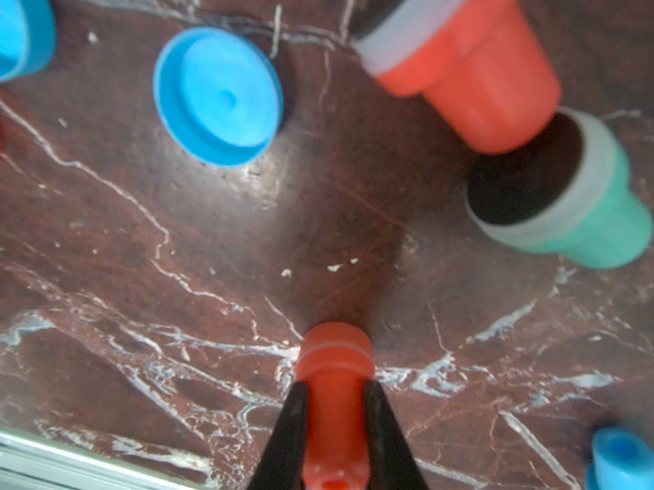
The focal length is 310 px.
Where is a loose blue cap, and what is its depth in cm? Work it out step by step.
Pixel: (217, 96)
Edges: (179, 144), (256, 46)
Apparent size = sqrt((256 - 179)**2 + (144 - 46)**2) = 125 px
Physical size ~ 2.7 cm
Distance = focal length * physical size / apparent size = 310 * 2.7 / 125 = 6.7 cm
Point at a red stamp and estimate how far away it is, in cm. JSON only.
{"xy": [335, 360], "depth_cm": 9.0}
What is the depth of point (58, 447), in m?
0.17
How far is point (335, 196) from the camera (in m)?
0.08
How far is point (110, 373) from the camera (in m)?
0.13
